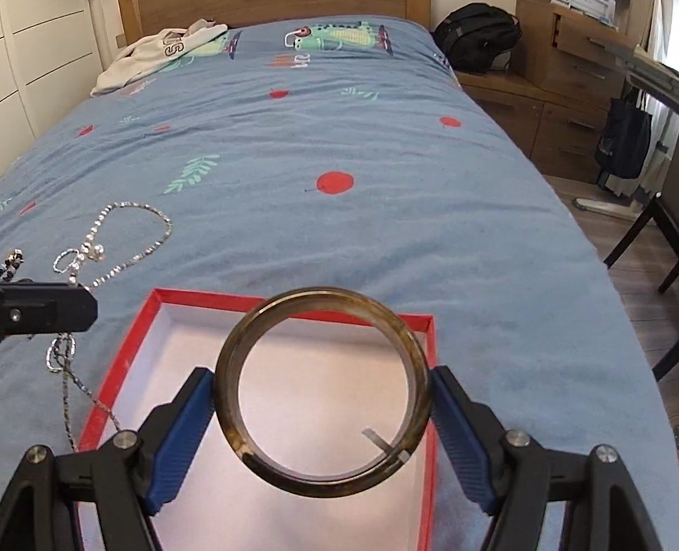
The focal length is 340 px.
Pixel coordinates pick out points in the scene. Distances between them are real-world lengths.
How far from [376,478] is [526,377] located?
6.61 inches

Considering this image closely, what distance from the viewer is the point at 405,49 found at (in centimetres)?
96.0

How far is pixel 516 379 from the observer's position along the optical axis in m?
0.208

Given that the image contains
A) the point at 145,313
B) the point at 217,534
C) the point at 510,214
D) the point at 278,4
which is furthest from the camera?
the point at 278,4

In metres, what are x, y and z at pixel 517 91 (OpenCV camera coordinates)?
(0.769, -0.785, 1.139)

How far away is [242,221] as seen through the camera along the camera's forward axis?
341mm

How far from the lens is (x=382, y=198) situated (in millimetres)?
364

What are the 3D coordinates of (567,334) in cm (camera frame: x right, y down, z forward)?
(19.6, 4.9, 23.7)

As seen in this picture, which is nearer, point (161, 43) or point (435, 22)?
point (161, 43)

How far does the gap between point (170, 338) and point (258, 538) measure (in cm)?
16.5

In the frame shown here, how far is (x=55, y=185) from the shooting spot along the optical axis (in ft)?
1.447

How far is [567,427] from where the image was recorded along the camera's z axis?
17.9 cm

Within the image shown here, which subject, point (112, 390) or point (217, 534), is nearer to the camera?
point (217, 534)

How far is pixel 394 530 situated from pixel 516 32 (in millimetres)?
1656

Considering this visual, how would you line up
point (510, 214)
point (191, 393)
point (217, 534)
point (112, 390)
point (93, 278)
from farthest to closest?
point (510, 214)
point (93, 278)
point (112, 390)
point (217, 534)
point (191, 393)

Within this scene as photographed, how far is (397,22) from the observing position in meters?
1.043

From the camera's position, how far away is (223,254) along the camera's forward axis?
1.008 ft

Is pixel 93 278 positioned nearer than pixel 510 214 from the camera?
Yes

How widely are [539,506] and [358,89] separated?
753 mm

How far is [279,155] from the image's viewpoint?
1.448 ft

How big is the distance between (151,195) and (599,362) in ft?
1.740

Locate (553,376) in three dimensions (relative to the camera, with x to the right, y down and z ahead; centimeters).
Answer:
(16.1, 7.4, 20.8)

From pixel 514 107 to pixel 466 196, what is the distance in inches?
47.50
